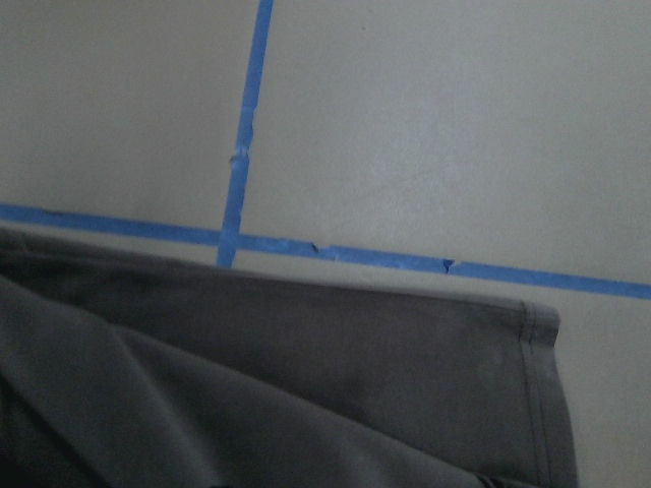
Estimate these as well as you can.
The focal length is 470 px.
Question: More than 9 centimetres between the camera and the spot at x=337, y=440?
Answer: Yes

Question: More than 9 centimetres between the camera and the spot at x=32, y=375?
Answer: Yes

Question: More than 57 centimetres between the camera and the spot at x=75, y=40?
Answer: No

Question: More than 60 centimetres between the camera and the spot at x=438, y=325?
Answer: No

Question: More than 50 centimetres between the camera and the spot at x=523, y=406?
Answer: No

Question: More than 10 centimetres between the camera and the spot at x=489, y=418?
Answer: Yes

